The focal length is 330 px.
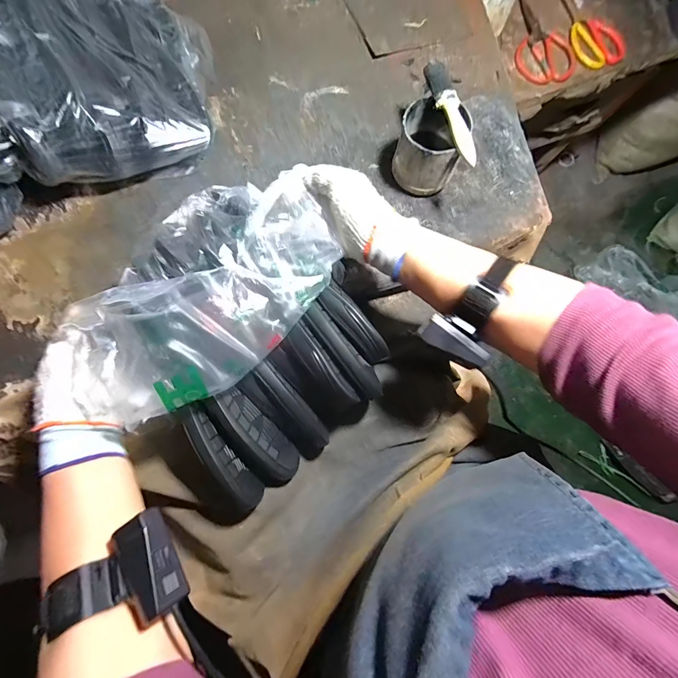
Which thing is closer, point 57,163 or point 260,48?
point 57,163

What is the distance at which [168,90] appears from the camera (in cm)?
45.1

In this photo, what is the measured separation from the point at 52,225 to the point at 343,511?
1.856 ft

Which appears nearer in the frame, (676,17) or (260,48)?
(260,48)

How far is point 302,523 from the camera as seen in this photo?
422 mm

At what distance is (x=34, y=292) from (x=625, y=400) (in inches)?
25.77

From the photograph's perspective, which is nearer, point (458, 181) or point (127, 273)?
point (127, 273)

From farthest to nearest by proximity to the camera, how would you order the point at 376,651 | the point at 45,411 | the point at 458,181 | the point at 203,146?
the point at 458,181
the point at 203,146
the point at 45,411
the point at 376,651

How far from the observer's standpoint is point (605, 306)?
268 millimetres

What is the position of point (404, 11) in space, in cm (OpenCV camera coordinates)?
(11.1, -55.3, 55.5)

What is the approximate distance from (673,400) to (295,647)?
40.2 cm

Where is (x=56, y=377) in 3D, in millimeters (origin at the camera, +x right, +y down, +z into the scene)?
(-268, 36, 311)

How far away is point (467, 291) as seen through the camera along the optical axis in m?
0.31

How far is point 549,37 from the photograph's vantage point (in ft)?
2.02

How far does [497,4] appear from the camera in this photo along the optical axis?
0.55 m

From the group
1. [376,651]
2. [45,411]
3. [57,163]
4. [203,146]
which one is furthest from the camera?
[203,146]

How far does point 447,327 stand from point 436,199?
0.862 ft

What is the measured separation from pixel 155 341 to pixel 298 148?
14.30 inches

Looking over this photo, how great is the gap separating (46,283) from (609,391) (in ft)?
2.09

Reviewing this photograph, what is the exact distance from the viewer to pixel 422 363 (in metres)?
0.47

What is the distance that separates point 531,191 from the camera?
507 millimetres

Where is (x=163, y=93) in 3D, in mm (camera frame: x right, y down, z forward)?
(-237, -331, 444)

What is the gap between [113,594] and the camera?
241 millimetres
